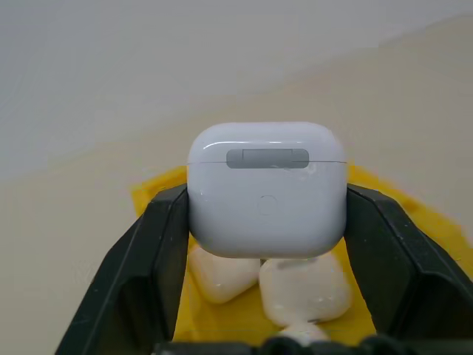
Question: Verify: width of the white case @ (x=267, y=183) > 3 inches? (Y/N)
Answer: N

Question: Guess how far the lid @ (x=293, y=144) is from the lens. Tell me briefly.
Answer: Approximately 3.4 inches.

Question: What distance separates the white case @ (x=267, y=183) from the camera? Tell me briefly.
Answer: Maybe 3.4 inches.

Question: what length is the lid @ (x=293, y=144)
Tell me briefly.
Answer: It measures roughly 1.8 inches.

